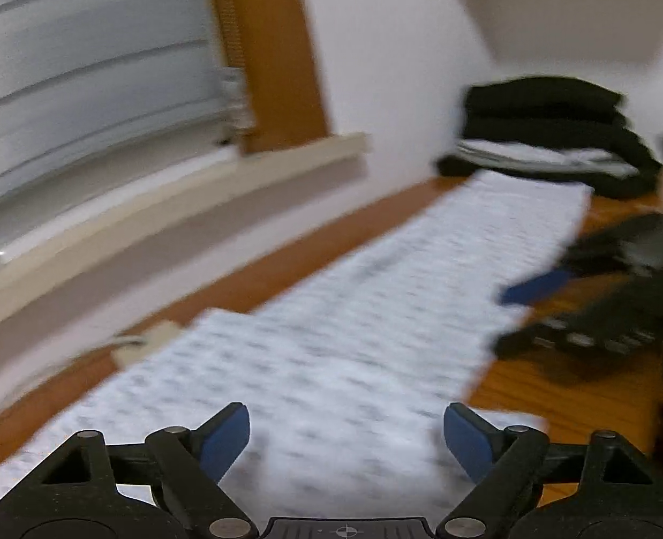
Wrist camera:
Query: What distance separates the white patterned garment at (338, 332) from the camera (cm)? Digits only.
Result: 27
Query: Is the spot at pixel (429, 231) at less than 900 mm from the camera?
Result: yep
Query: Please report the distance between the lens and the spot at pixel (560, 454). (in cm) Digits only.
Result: 8
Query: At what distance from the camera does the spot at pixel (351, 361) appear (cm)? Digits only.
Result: 24
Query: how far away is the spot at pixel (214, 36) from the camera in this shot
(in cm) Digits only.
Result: 44
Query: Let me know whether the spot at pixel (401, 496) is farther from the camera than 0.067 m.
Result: yep
